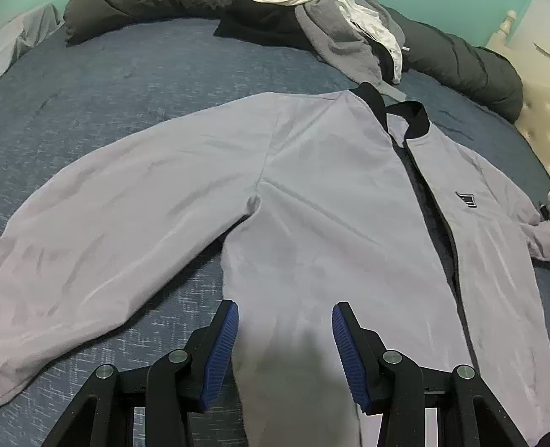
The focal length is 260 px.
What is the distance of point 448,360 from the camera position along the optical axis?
0.603 ft

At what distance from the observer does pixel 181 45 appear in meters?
0.426

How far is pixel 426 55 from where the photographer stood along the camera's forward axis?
61.9 centimetres

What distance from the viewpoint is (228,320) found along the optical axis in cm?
10.2

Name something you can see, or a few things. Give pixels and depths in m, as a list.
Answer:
- light grey jacket (317, 212): 0.237 m
- blue bedspread (116, 78): 0.334 m

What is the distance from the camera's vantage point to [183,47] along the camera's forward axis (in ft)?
1.388

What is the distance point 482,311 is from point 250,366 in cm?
27.3

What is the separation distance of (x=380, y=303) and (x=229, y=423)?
0.162m

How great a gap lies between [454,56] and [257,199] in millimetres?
956

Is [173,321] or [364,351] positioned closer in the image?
[364,351]

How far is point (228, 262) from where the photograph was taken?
19.1 cm

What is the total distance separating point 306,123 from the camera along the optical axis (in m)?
0.305

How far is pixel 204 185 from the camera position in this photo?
22.2 centimetres

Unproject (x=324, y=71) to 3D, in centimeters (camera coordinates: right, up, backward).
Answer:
(9.8, 31.5, -46.6)

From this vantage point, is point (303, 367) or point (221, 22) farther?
point (221, 22)

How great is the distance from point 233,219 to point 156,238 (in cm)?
6.3

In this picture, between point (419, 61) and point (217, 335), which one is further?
point (419, 61)

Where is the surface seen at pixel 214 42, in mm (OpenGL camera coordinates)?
(-135, 393, -453)
